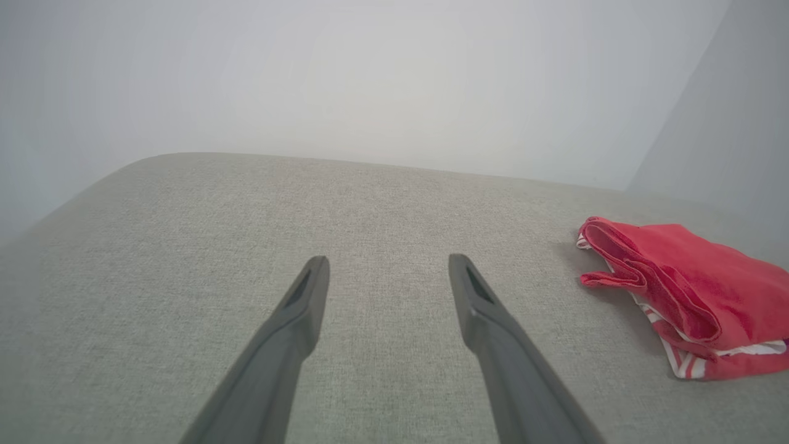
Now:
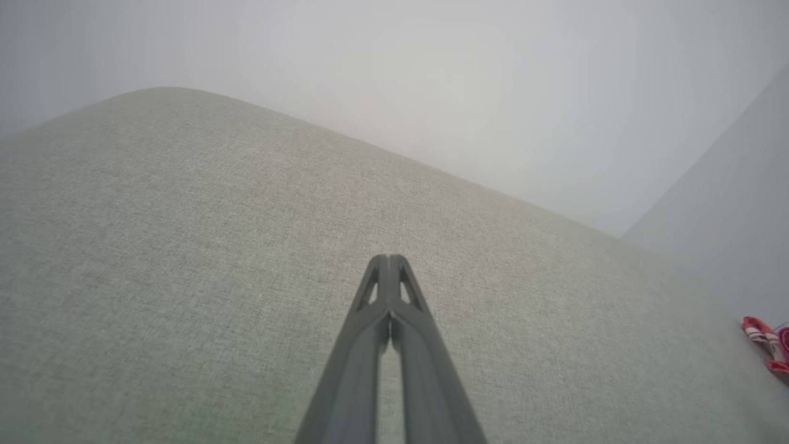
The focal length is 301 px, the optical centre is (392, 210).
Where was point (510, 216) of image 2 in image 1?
[496, 196]
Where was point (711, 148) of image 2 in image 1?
[692, 76]
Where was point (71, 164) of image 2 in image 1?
[67, 251]
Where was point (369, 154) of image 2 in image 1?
[347, 171]
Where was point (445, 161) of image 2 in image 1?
[429, 157]
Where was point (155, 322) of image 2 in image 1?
[158, 378]
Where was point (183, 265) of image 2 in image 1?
[178, 320]
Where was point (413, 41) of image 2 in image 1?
[367, 53]
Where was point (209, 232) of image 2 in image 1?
[199, 283]
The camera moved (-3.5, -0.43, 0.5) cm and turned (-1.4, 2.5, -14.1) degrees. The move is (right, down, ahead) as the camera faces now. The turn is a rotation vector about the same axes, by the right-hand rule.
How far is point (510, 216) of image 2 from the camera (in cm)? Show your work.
Same point in image 1: (496, 196)
Lens distortion: small
Corrected for the turn = (496, 196) rotated by (1.4, -2.5, 14.1) degrees = (483, 213)
Shift in x = 483 − 510 = -27 px
Pixels from centre = 483 − 392 = 91 px
Depth = (focal length × move right − pixels from centre × move ahead) ÷ shift = (301 × (-3.5) − 91 × 0.5) ÷ (-27) = (-1053.5 − 45.5) ÷ (-27) = -1099 ÷ (-27) = 40.7 cm
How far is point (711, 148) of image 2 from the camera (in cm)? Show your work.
Same point in image 1: (692, 76)
Lens distortion: too large to triangulate
Depth by eye ≈ 64.3 cm
